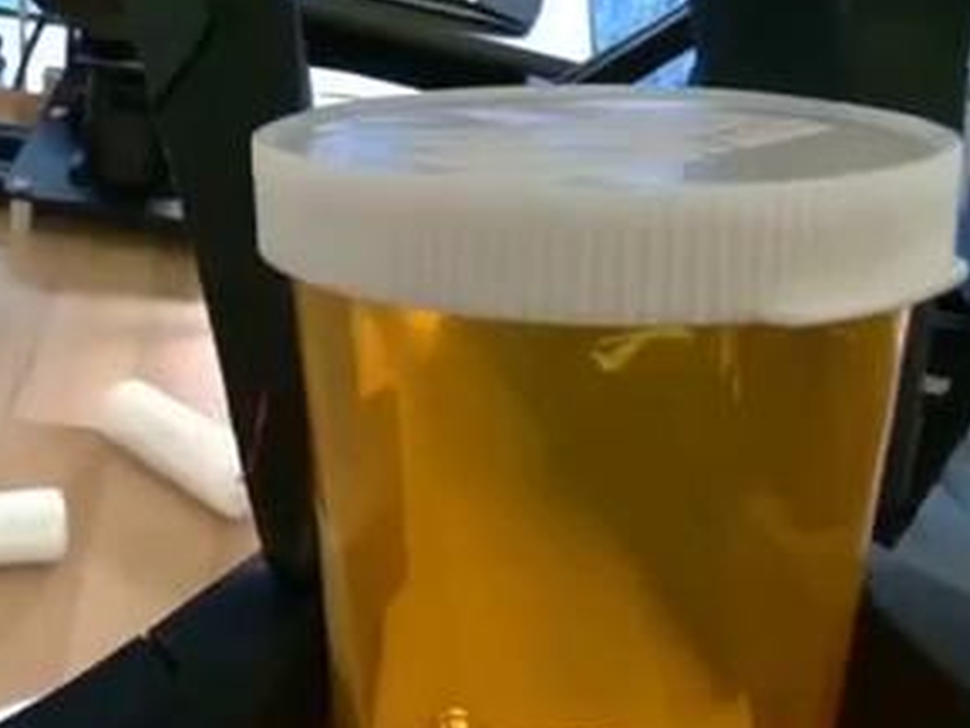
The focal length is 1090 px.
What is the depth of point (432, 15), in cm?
92.2
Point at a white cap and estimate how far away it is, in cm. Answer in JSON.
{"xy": [574, 203], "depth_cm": 6.3}
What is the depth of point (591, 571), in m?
0.072
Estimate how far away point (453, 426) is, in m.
0.073
